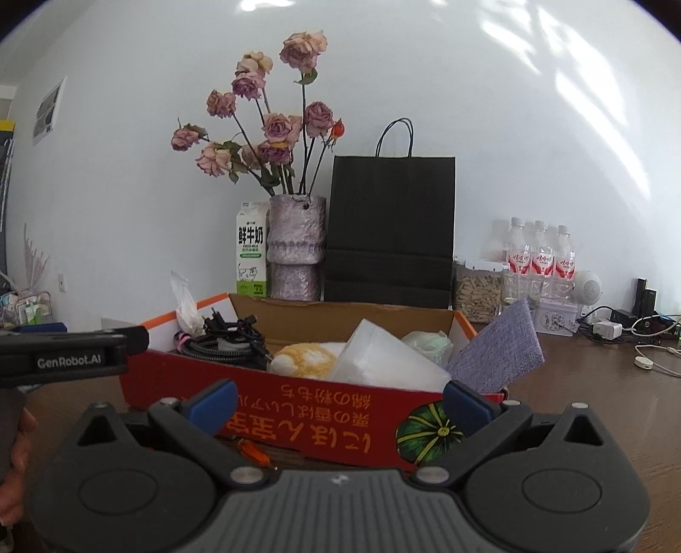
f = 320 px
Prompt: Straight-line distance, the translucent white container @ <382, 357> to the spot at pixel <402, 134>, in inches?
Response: 24.4

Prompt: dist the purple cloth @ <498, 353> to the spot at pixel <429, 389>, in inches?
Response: 2.3

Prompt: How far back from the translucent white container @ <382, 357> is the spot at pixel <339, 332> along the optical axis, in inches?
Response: 8.6

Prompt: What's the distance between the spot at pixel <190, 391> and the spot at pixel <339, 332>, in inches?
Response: 9.3

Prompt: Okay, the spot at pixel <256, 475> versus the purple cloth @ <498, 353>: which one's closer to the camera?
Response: spot at pixel <256, 475>

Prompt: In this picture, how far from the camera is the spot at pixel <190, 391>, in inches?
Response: 8.7

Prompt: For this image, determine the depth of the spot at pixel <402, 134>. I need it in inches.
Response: 25.1

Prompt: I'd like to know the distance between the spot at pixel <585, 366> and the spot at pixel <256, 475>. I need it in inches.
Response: 20.2

